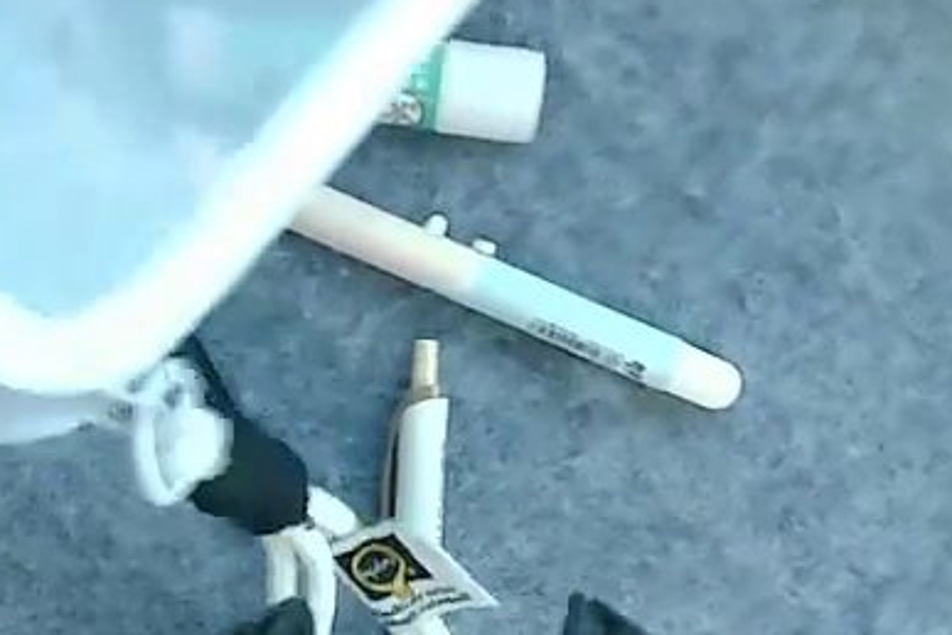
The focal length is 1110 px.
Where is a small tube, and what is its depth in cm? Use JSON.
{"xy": [468, 87], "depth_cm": 24.0}
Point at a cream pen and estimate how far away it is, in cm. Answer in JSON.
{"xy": [421, 444], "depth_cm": 24.8}
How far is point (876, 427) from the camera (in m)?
0.257
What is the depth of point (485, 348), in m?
0.257
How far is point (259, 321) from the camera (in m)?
0.257
